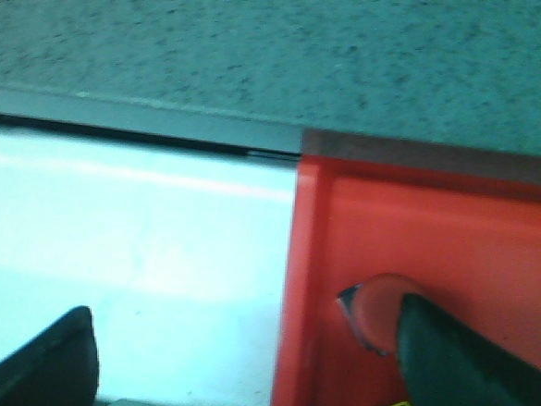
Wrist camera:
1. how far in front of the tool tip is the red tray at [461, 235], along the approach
16.6 cm.
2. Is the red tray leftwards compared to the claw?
No.
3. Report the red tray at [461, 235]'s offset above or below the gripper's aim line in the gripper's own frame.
Down 4.5 cm.
